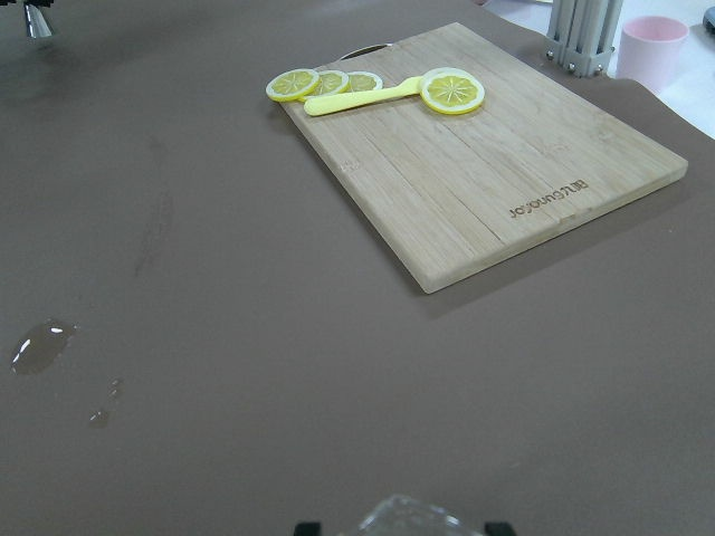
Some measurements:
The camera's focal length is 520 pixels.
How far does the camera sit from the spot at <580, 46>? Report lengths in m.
Roughly 0.510 metres

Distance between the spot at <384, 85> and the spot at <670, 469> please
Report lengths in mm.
Roughly 415 millimetres

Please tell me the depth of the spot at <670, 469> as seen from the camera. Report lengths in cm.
Roughly 26.8 centimetres

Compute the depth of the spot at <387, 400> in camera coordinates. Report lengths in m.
Roughly 0.311 metres

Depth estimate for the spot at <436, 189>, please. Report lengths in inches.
Roughly 16.2 inches

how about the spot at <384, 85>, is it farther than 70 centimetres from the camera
No

